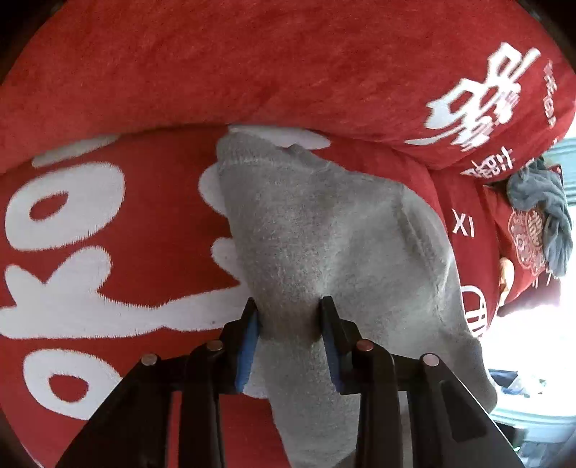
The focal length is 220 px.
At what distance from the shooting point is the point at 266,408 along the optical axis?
13.8 centimetres

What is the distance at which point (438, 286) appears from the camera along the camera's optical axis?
169 millimetres

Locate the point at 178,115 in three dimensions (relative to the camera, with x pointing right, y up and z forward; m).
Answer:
(-0.076, 0.089, 0.120)

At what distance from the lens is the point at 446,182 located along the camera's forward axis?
371mm

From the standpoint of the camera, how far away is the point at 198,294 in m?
0.137

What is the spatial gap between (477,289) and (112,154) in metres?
0.669

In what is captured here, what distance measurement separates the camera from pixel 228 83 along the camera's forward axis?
0.096 metres

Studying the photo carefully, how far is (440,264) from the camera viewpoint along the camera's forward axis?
175 millimetres

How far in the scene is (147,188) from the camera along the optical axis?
136 mm

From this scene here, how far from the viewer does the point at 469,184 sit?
0.422 m

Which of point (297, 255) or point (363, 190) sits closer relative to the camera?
point (297, 255)

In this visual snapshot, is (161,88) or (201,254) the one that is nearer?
(161,88)

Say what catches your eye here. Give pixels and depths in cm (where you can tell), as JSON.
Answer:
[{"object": "grey sock", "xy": [324, 230], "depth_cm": 14.2}, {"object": "dark grey garment", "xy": [558, 225]}]

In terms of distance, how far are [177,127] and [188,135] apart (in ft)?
0.044

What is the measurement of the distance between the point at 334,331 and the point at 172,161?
16.0 centimetres

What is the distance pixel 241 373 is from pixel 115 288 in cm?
11.0

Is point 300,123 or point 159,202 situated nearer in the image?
point 159,202

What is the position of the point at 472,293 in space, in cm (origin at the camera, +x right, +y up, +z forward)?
(42.5, -11.3, 37.2)
